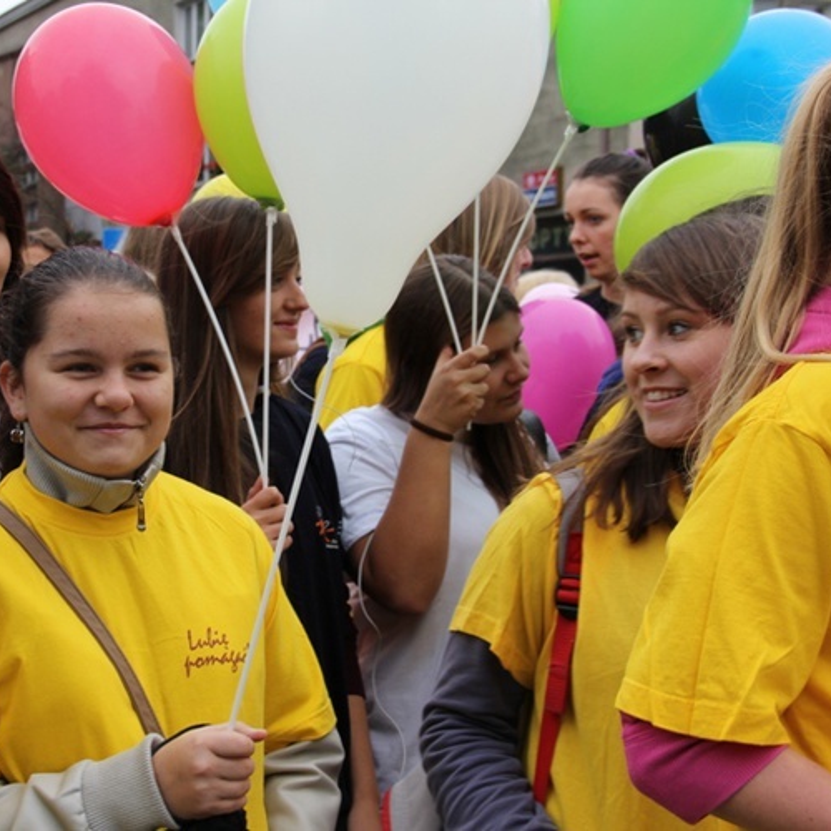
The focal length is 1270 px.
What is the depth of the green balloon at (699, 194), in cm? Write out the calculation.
Edge pixels: (614, 234), (779, 146)
Actual span ≈ 38.4 cm
Apparent span = √((779 − 614)² + (234 − 146)²) = 187 px
Depth = focal length × actual span ÷ apparent span = 1270 × 38.4 ÷ 187 = 260.8 cm
